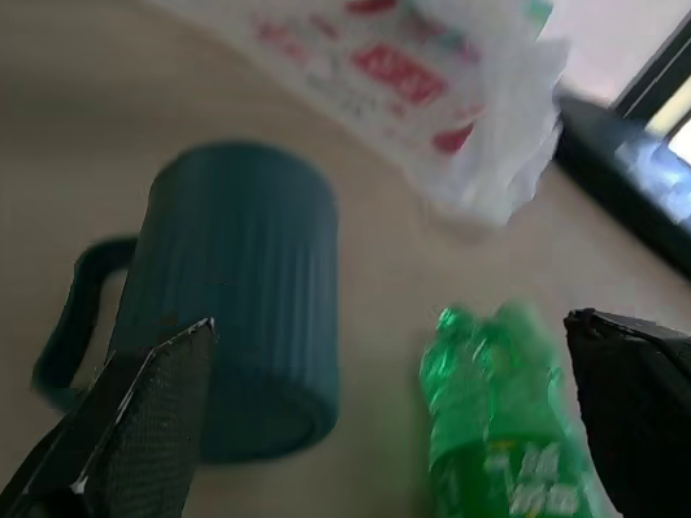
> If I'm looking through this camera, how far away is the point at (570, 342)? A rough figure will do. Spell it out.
Four inches
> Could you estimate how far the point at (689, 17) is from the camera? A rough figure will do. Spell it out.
Thirty-three inches
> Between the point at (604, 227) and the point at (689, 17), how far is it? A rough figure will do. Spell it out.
Twenty-four inches
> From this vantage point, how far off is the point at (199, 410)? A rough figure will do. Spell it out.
Four inches
